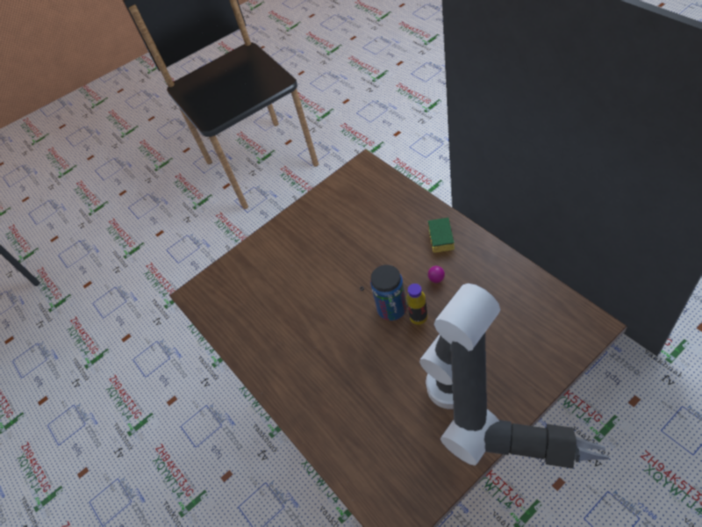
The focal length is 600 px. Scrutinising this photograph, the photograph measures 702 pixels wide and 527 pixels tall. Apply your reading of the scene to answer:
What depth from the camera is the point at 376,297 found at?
4.560 ft

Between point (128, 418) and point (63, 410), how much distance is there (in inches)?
10.76

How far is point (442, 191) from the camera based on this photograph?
253.6 cm

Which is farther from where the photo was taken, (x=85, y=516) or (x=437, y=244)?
(x=85, y=516)

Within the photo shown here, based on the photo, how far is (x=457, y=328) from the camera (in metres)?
0.98

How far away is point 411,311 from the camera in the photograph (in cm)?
139.9

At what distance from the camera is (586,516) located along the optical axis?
173.1 centimetres

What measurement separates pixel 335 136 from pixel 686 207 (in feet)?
5.59

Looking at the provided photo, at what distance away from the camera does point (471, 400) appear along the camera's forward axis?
3.444 ft

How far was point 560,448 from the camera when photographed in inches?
40.97

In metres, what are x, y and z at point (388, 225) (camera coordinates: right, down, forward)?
(0.102, -0.104, 1.632)

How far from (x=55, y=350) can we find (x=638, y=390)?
7.070 feet

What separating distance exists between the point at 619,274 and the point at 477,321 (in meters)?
1.06

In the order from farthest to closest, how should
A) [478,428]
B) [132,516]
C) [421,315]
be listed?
1. [132,516]
2. [421,315]
3. [478,428]

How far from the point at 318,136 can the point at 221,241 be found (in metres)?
0.71

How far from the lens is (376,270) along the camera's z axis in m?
1.38

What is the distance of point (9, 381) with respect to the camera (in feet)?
7.69

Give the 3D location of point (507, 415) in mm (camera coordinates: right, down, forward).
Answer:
(334, 323, 1276)

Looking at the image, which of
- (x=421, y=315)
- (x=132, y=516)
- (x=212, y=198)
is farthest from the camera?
(x=212, y=198)

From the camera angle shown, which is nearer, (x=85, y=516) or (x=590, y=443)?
(x=590, y=443)

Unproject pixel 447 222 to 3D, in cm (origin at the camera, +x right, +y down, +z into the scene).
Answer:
(25.1, -10.6, 156.2)

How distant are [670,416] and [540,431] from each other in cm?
103.4
